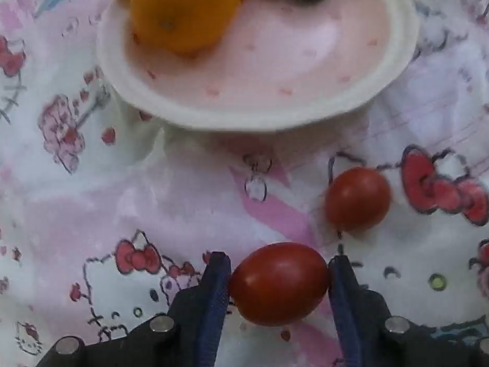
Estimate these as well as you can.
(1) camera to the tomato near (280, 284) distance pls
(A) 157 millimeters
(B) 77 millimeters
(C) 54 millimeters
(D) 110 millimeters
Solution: D
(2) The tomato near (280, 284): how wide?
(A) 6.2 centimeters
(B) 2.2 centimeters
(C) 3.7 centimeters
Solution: C
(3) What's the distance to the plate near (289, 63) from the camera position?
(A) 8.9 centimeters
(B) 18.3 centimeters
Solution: B
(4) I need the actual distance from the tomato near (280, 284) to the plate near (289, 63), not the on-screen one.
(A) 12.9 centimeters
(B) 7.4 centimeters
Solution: A
